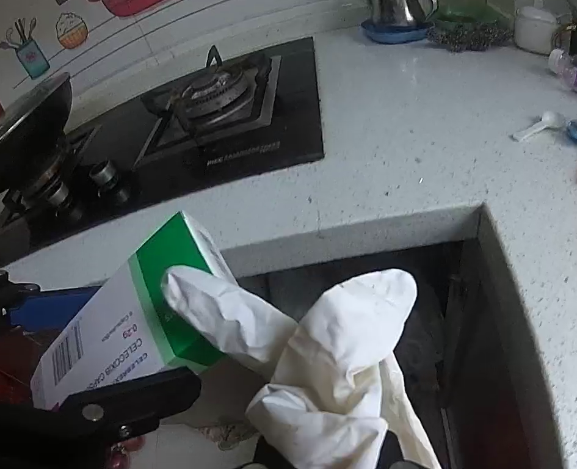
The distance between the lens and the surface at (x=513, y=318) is 24.6 centimeters.
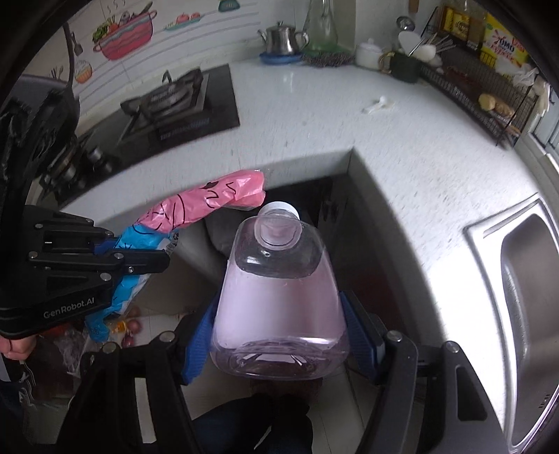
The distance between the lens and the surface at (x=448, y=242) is 18.1 centimeters.
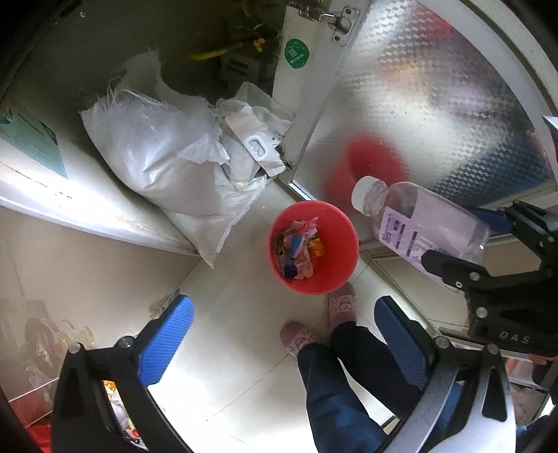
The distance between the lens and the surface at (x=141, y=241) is 25.1 centimeters.
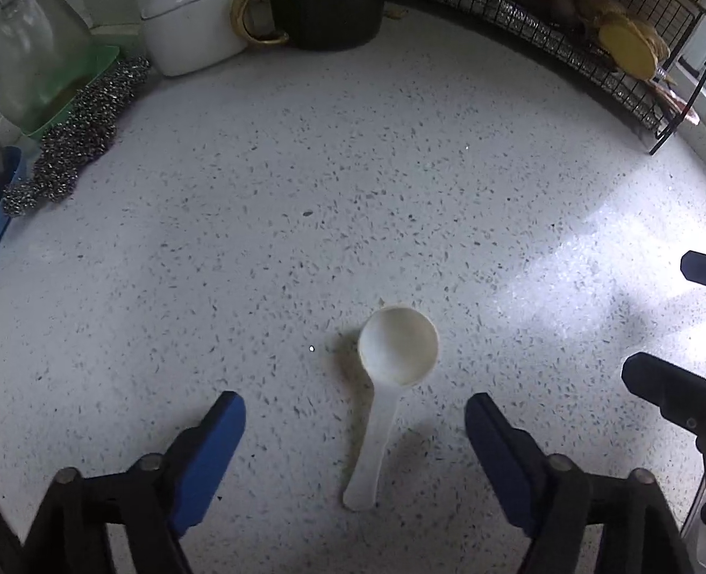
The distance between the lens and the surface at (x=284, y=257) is 14.5 centimeters.
